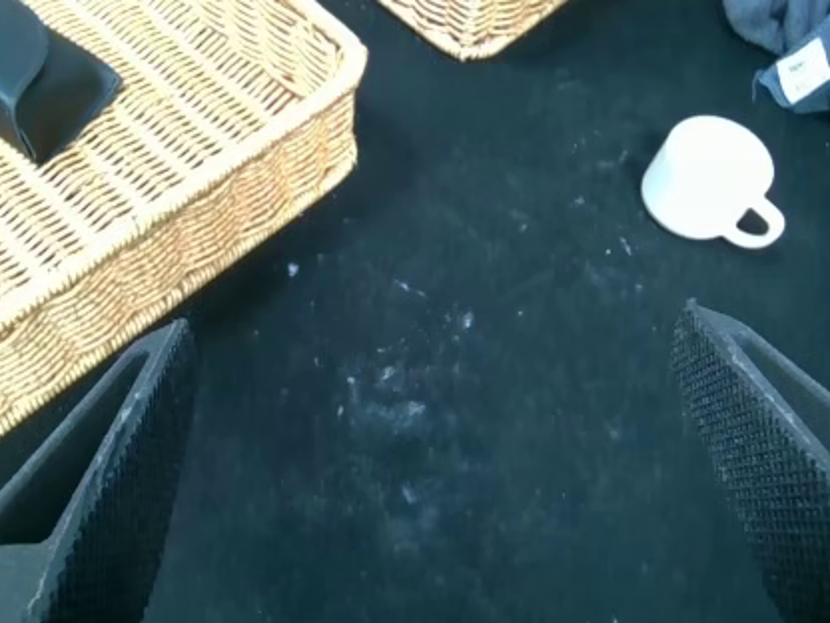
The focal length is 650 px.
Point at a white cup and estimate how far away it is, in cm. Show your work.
Location: (711, 178)
Edges: (707, 238), (728, 117)
Size in the image = sqrt((728 - 707)^2 + (238 - 117)^2) = 123 px
True size: about 6.3 cm
Distance from the camera = focal length * true size / size in the image = 650 * 6.3 / 123 = 33.3 cm
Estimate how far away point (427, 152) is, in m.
0.364
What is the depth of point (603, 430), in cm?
30.0
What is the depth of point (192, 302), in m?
0.313
